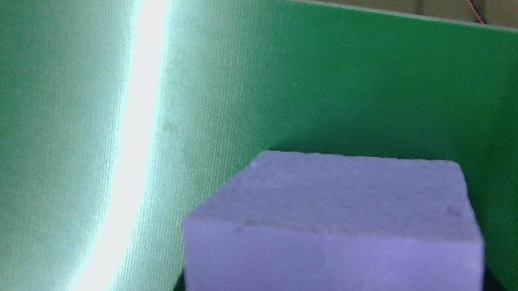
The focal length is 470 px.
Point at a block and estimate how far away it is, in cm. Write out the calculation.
Position in the image: (333, 247)
Edge pixels: (183, 248), (483, 248)
Apparent size = 483 - 183 = 300 px
Real size ≈ 6.1 cm
Depth = focal length × real size / apparent size = 470 × 6.1 / 300 = 9.6 cm
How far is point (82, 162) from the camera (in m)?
0.168
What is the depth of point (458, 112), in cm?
13.9
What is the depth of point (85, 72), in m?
0.164
